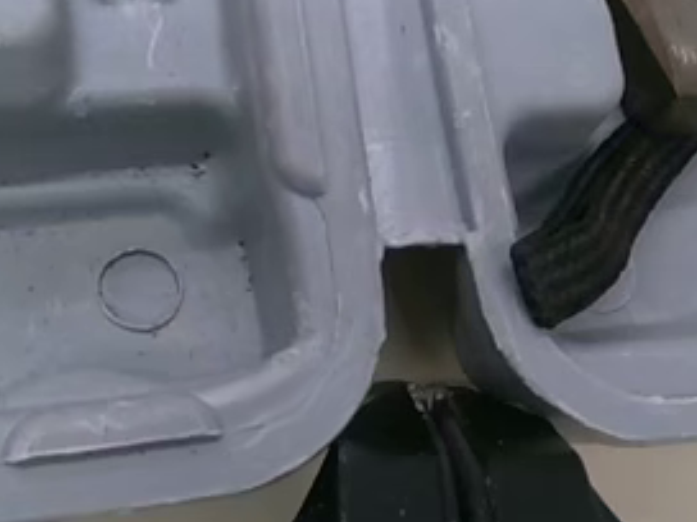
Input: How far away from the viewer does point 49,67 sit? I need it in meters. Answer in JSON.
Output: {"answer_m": 0.090}
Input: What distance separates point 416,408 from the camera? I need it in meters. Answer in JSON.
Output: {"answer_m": 0.089}
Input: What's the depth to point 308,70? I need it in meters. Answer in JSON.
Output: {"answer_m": 0.087}
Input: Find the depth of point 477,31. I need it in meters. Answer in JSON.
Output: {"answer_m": 0.094}
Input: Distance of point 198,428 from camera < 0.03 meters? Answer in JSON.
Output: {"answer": false}
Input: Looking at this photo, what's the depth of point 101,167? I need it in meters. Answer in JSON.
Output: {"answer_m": 0.094}
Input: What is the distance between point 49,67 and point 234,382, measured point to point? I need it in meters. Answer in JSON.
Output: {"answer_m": 0.035}
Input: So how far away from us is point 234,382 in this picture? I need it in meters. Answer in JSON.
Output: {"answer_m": 0.075}
